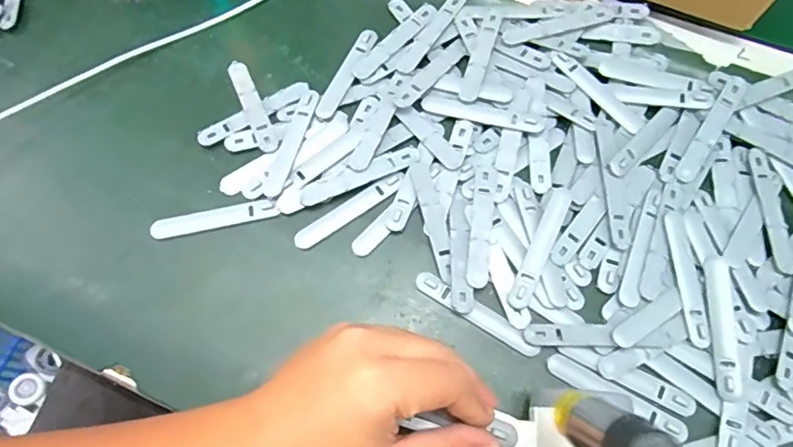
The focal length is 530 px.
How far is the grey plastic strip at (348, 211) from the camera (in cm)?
39.4
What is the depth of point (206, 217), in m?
0.387
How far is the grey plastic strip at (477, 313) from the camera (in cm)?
36.4
